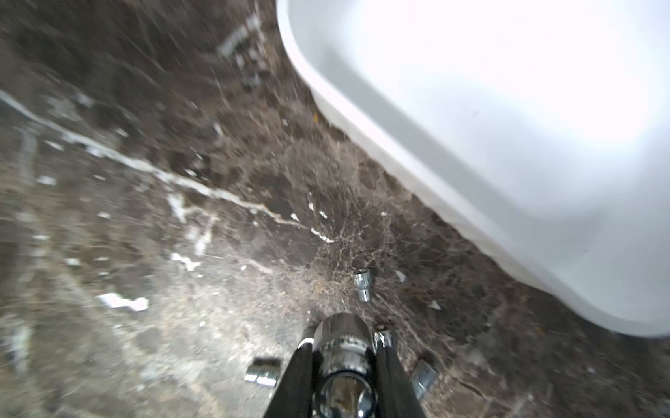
Q: Camera distance of pixel 60,65? No need to be exact. Use a full sentence.
A: From the viewpoint of this photo, pixel 60,65 is 0.18m away.
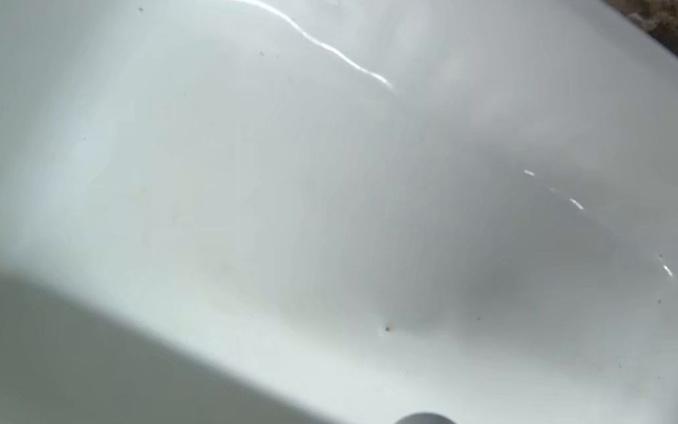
Q: Camera distance of pixel 513,265? No need to be exact. Use a full sentence.
A: From the viewpoint of this photo, pixel 513,265 is 0.14m away.
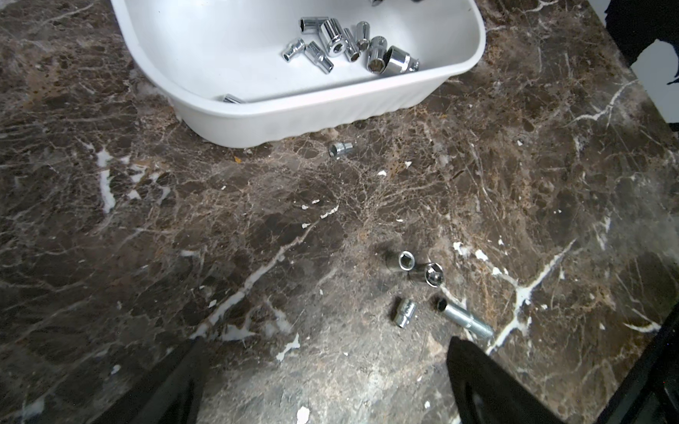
Q: Camera distance of pixel 207,400? No need to be exact. Use a full sentence.
A: From the viewpoint of this photo, pixel 207,400 is 0.15m away.
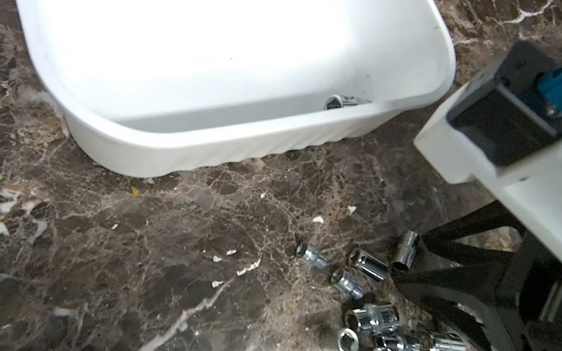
Q: Camera distance of pixel 218,152? No need to be exact. Use a full sentence.
A: From the viewpoint of this photo, pixel 218,152 is 0.18m away.
